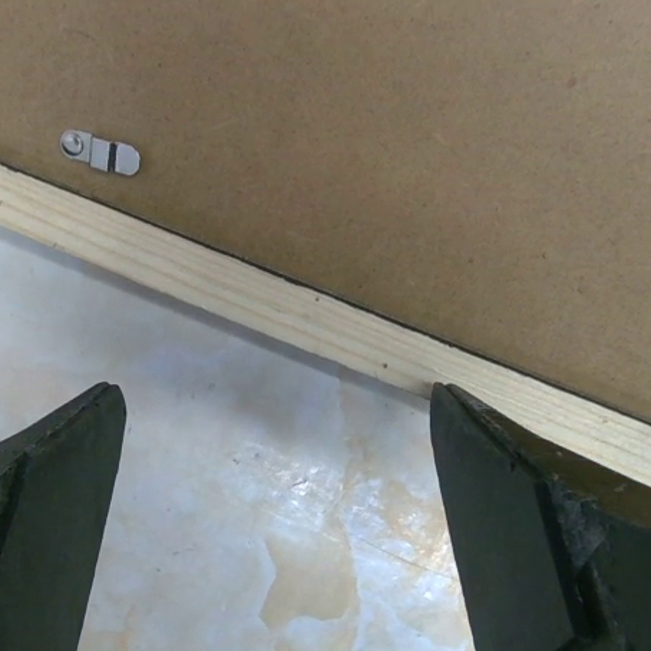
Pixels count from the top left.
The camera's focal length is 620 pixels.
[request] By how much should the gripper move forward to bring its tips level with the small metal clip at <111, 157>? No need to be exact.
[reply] 0.05 meters.
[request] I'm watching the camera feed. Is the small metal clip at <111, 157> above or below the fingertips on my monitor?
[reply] Above.
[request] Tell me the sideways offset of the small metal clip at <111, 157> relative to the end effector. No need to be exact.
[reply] 0.04 meters to the left.
